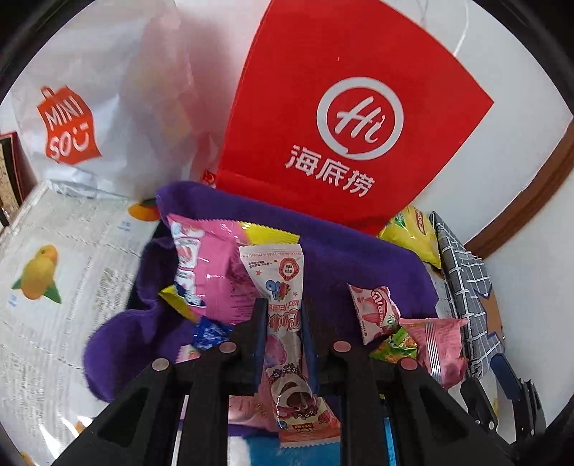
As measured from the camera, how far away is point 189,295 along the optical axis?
0.144 m

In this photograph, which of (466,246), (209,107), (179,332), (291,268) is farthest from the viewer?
(466,246)

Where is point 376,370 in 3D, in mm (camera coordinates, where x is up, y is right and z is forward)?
(-46, 35, 70)

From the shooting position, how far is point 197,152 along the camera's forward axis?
8.64 inches

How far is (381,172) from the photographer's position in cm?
20.6

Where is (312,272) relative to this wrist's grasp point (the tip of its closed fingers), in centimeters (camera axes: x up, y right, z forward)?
(0.9, 3.2, 10.7)

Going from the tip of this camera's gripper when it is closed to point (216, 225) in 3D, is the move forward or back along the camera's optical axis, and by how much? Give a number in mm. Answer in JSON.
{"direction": "forward", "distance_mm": 28}

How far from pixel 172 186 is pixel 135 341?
0.468ft

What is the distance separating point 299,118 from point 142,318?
19.9 centimetres

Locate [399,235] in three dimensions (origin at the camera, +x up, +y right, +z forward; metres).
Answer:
(0.020, 0.172, 0.294)

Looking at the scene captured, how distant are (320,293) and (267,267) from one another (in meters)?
0.119

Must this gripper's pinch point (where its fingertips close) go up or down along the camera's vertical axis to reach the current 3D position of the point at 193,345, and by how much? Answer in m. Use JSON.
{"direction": "down", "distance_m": 0.033}

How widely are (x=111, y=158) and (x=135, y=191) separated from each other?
5.3 centimetres

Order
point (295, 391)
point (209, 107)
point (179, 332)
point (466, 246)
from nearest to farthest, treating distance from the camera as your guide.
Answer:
point (295, 391), point (179, 332), point (209, 107), point (466, 246)

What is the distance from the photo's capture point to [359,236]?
0.258 meters

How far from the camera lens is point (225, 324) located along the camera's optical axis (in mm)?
149

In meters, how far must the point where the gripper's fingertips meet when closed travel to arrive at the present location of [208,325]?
0.060

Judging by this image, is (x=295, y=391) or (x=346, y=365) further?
(x=295, y=391)

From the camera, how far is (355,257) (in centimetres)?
27.0

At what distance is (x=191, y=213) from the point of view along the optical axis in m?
0.204

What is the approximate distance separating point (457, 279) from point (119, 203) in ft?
1.673

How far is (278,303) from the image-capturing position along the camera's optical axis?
115 millimetres

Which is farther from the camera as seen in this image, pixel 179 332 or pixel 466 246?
pixel 466 246

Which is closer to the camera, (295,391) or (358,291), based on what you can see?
(295,391)

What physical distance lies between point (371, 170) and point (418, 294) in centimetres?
18.0

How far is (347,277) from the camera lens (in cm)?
25.0

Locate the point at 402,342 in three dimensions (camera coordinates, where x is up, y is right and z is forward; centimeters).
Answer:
(-8.8, 11.2, 17.1)
